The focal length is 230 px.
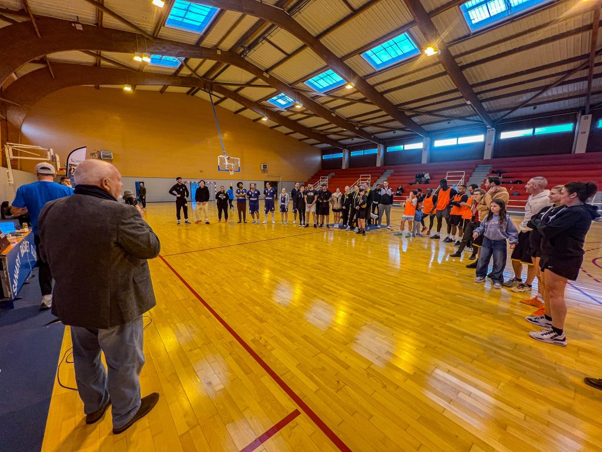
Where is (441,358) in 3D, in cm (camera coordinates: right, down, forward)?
(123, 115, 204)

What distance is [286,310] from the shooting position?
2.82 meters

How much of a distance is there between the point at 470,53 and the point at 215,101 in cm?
1693

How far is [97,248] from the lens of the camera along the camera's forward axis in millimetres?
1156

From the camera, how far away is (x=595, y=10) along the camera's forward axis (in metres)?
6.98

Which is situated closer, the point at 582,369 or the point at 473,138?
the point at 582,369

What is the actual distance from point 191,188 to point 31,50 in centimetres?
1157

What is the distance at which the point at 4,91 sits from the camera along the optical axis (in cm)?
1029

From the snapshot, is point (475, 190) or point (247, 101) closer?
point (475, 190)

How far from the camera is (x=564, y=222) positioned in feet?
6.84

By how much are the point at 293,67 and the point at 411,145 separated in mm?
13304

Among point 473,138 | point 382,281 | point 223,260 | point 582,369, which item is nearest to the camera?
point 582,369

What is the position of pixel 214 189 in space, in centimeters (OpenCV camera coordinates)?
(-749, -320, 2036)

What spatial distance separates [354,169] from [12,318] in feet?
79.6

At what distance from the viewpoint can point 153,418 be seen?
59.2 inches

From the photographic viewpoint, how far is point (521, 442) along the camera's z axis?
137 cm

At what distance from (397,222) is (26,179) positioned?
15.4 m

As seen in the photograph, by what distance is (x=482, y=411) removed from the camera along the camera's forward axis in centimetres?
156

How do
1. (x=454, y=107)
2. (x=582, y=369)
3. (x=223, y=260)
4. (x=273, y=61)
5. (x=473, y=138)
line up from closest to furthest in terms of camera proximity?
1. (x=582, y=369)
2. (x=223, y=260)
3. (x=273, y=61)
4. (x=454, y=107)
5. (x=473, y=138)

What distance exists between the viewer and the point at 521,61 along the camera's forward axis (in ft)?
31.9

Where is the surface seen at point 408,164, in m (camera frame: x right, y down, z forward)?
(9.56, -5.47, 20.84)

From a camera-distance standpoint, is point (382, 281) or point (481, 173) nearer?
point (382, 281)

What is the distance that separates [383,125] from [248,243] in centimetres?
1724
